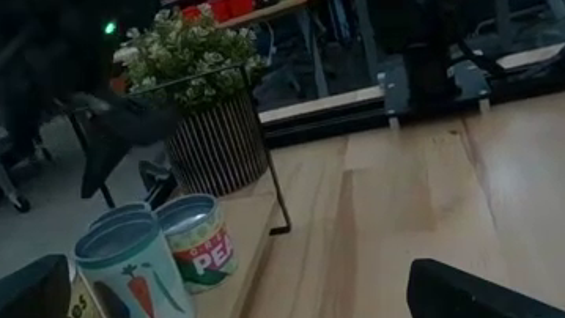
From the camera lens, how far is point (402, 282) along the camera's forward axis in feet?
1.379

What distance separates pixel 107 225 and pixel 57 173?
388.6 centimetres

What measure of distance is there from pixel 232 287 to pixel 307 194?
229 mm

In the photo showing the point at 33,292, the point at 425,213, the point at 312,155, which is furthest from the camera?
the point at 312,155

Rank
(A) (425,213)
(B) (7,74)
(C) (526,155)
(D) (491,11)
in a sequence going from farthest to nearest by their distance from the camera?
(D) (491,11) > (C) (526,155) > (A) (425,213) > (B) (7,74)

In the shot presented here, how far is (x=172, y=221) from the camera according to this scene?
0.408 m

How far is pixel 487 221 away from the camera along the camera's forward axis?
46.8 centimetres

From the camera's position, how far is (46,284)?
0.277 ft

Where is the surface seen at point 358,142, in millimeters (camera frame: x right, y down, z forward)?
(97, -21, 704)

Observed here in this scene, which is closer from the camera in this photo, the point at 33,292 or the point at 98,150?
the point at 33,292

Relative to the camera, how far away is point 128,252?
31.0cm

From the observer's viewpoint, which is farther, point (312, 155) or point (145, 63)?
point (312, 155)

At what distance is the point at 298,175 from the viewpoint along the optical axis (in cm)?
65.7

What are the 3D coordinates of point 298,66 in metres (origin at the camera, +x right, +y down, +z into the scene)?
(0.096, -0.662, 3.818)

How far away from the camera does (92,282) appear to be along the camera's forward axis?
31.4 centimetres

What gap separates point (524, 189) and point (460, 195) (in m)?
0.054

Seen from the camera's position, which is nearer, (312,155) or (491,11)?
(312,155)

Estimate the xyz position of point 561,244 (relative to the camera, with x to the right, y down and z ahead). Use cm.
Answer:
(20.9, 6.6, 41.7)

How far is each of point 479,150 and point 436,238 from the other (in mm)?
169

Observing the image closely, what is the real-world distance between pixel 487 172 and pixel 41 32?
1.428 ft

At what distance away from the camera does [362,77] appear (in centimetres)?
343.2

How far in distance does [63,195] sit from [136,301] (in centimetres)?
333.4

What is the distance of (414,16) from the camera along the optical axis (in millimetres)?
631
